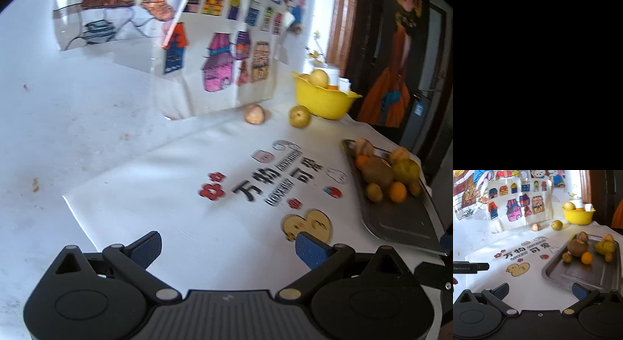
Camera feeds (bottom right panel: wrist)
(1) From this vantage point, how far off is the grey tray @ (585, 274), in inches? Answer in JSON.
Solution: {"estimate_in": 9.0}
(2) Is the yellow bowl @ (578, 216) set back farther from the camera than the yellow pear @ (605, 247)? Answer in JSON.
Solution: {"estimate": true}
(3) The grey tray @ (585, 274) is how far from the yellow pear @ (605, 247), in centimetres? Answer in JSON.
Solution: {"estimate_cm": 11.3}
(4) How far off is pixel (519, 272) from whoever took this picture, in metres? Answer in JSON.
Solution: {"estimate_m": 0.267}
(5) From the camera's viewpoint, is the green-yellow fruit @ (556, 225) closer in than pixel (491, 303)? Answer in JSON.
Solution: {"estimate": false}
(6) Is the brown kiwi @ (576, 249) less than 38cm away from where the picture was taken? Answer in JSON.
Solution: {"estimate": true}
